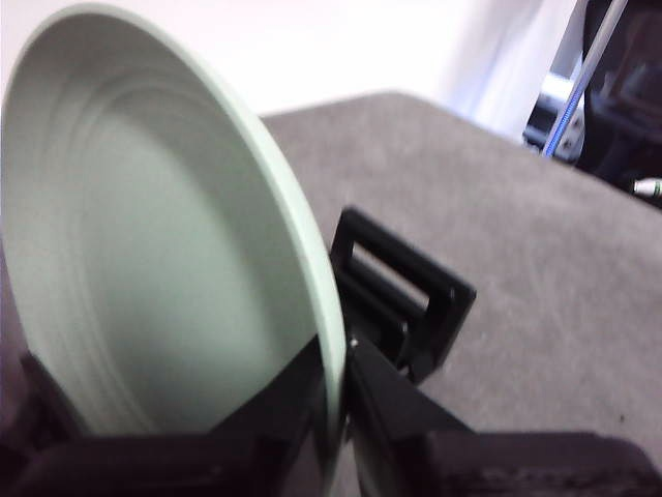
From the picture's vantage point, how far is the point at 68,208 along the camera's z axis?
0.193 m

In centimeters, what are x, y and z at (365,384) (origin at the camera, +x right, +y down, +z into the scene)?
(0.6, 2.8, 9.7)

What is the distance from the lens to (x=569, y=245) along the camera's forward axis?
20.58 inches

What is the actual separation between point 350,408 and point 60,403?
0.162m

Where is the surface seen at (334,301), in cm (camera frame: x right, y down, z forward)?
(-0.1, 1.2, 10.8)

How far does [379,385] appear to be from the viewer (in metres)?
0.096

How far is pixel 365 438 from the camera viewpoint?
3.67 inches

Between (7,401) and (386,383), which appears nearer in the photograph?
(386,383)

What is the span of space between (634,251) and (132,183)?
549mm

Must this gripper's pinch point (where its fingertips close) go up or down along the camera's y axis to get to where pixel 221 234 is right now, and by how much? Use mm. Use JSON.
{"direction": "up", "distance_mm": 32}

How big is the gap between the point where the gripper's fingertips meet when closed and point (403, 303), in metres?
0.213

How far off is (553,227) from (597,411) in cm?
25.5

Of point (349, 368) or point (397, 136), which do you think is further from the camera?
point (397, 136)

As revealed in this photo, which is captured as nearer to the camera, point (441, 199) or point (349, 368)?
point (349, 368)

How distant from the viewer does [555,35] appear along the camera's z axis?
1.280 meters

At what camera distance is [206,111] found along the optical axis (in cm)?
14.2

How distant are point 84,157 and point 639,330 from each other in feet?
1.506

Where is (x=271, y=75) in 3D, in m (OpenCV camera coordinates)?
(-0.092, -0.239, 0.646)

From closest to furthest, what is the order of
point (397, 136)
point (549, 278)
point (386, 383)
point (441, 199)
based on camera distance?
point (386, 383)
point (549, 278)
point (441, 199)
point (397, 136)

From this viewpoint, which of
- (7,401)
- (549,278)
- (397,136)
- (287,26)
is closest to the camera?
(7,401)

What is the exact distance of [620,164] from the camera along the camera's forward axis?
1.177 m

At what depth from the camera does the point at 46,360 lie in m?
0.210

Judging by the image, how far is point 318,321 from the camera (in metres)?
0.104

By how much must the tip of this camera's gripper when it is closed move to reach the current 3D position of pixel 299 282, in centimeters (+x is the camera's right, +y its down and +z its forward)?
(-1.1, -1.7, 0.3)

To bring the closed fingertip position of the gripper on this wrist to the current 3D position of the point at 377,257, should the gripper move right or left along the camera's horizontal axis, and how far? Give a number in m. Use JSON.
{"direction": "right", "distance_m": 0.029}

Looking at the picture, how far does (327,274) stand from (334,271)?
24.5 centimetres

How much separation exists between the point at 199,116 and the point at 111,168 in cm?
5.2
